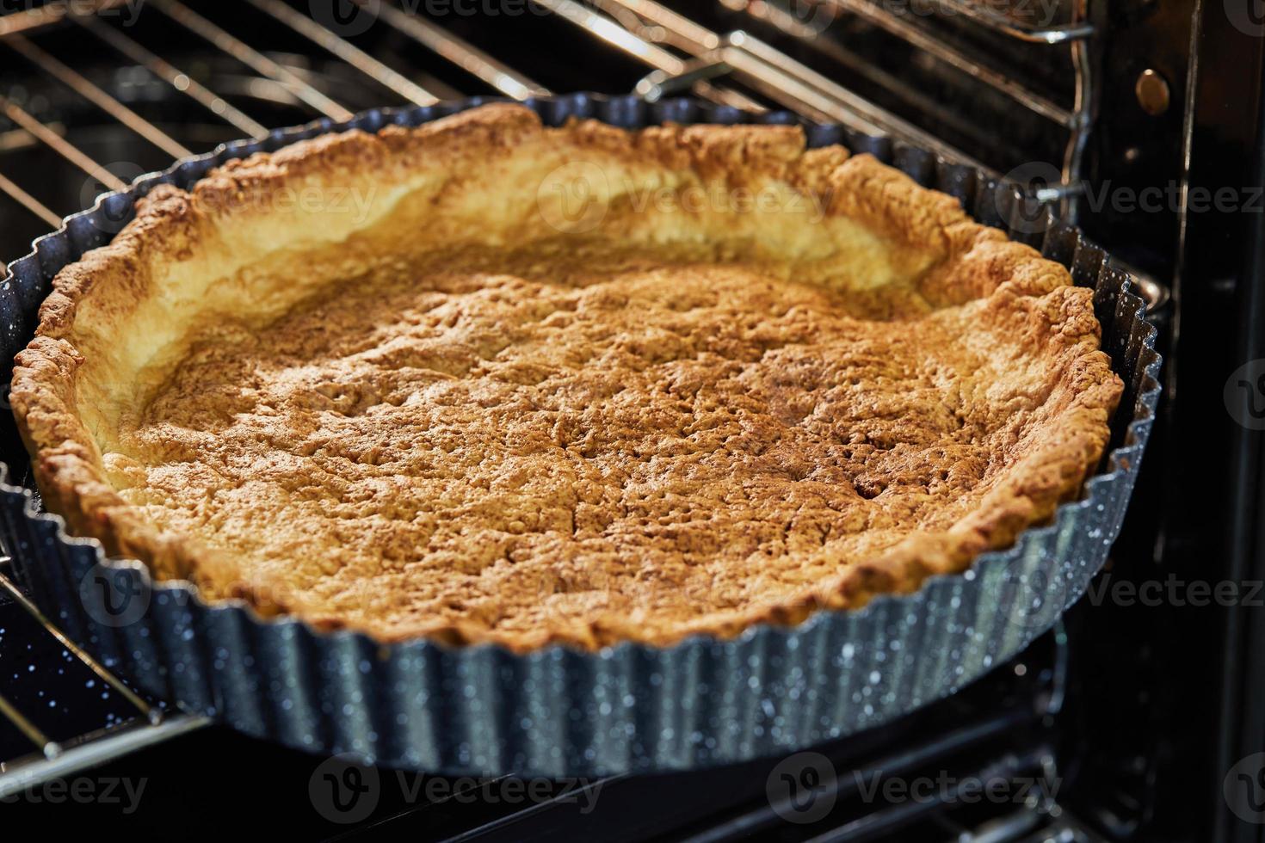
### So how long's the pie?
26.5 centimeters

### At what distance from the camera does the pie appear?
49.5 centimeters

